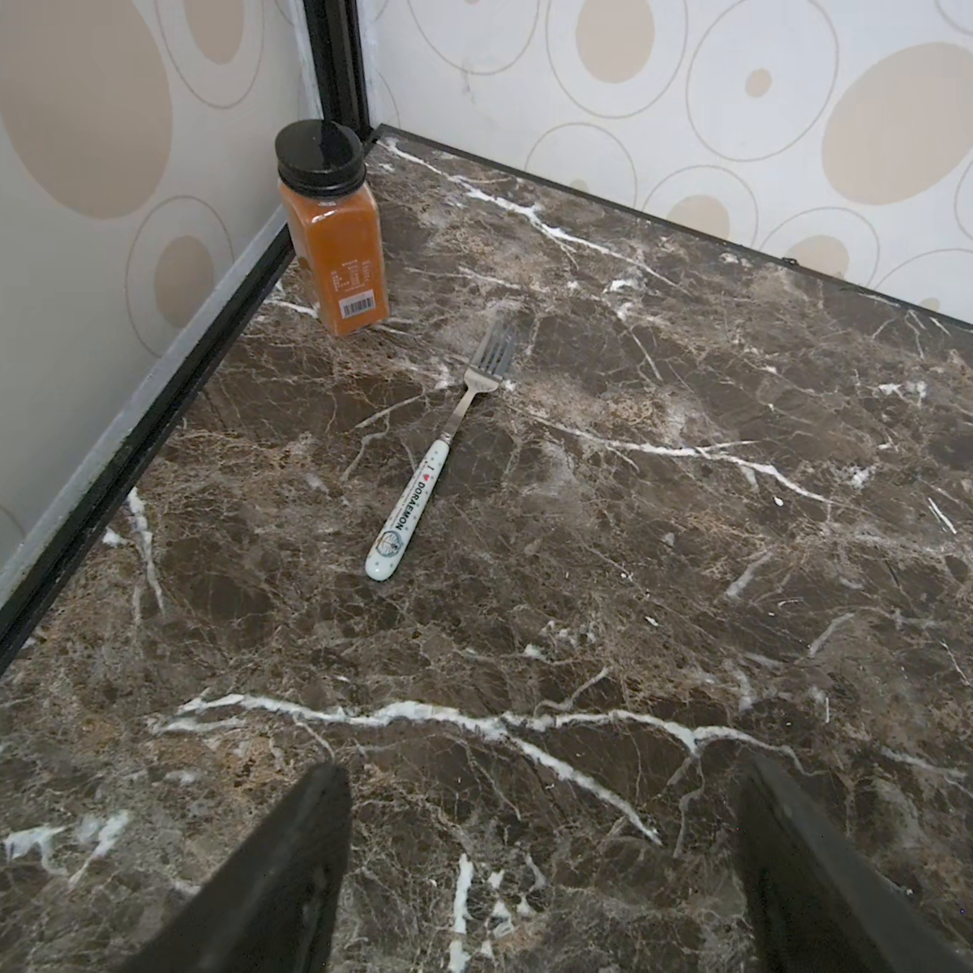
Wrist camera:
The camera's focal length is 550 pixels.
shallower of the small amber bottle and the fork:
the small amber bottle
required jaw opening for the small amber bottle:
4.8 cm
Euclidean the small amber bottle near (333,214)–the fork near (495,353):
12.4 cm
